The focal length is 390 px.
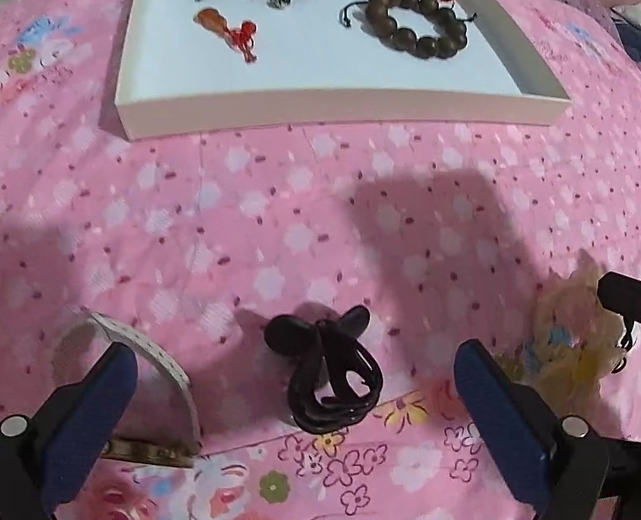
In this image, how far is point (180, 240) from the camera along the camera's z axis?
0.625 feet

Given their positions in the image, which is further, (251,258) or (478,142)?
(478,142)

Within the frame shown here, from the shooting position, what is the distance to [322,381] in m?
0.170

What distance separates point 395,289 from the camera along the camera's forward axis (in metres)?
0.200

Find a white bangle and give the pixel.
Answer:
(143,346)

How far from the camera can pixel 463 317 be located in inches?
7.86

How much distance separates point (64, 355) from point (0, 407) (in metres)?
0.057

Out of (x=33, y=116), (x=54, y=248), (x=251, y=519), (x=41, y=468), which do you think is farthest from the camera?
(x=33, y=116)

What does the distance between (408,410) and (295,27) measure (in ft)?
0.909

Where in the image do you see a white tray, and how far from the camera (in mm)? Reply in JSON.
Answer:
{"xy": [344, 104], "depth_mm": 218}

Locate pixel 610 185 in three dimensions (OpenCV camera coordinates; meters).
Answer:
(0.254, -0.059, 0.265)

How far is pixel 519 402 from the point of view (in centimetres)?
7.8

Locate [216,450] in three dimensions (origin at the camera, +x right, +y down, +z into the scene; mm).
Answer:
(-45, 87, 156)

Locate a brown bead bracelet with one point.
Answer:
(417, 21)

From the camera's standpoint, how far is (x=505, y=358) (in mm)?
193

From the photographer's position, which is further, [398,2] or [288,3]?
[398,2]

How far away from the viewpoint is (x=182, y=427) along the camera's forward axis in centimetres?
15.7

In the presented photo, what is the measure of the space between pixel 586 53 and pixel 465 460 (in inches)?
18.05

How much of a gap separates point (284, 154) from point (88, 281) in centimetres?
13.1

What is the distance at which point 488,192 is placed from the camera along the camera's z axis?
0.236 metres

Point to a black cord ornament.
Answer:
(325,371)
